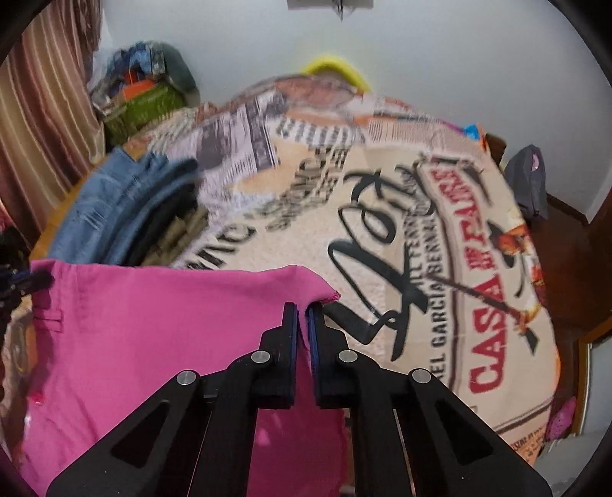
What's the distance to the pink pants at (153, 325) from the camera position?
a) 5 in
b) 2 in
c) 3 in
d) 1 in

a

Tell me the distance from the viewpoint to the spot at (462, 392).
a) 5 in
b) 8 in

a

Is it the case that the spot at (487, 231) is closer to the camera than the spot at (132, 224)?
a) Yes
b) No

a

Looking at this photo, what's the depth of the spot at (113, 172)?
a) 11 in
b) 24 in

a

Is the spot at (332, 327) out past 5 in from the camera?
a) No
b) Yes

b

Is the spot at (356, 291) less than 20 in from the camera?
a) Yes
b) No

a

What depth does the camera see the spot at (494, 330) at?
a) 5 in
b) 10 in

a

